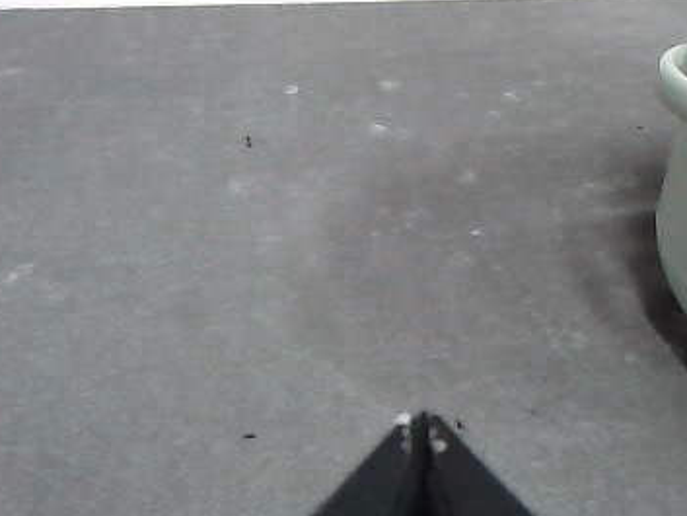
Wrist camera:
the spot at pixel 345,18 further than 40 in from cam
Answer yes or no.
No

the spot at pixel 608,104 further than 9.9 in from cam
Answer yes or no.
Yes

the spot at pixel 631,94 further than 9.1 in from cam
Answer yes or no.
Yes

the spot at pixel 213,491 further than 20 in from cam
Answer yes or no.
No

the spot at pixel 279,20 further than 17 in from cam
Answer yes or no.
Yes

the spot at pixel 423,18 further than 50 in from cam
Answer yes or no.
No

